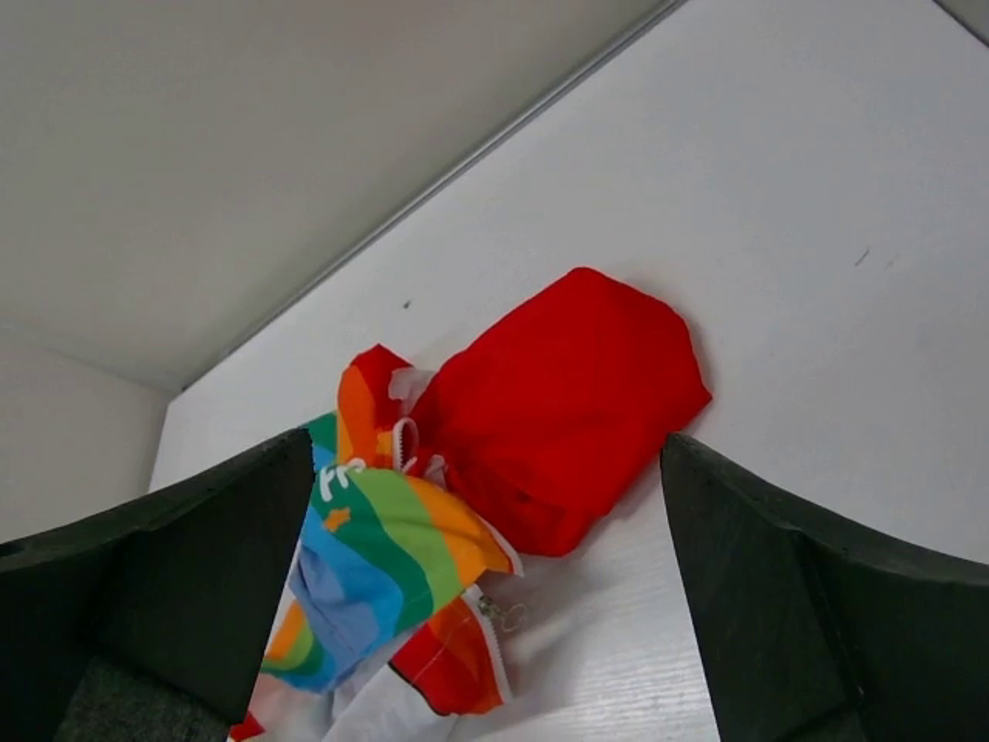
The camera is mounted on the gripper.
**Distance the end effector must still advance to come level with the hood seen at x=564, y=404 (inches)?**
7.1 in

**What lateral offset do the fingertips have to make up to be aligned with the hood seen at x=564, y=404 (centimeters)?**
right 4.5 cm

